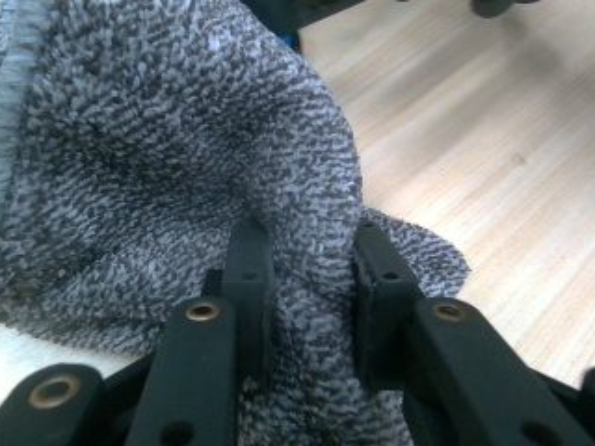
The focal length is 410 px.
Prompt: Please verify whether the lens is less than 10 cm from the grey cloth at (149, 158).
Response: Yes

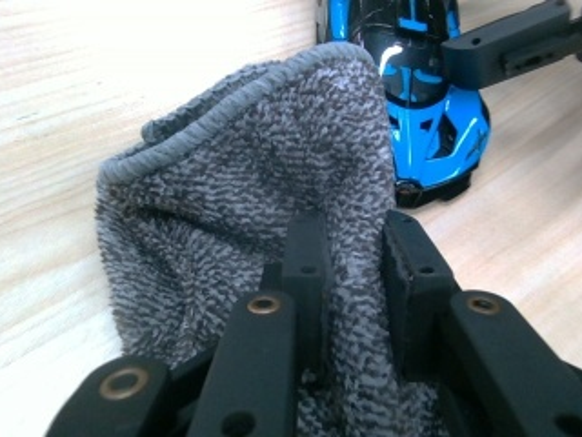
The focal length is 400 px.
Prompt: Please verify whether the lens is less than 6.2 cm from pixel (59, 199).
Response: No

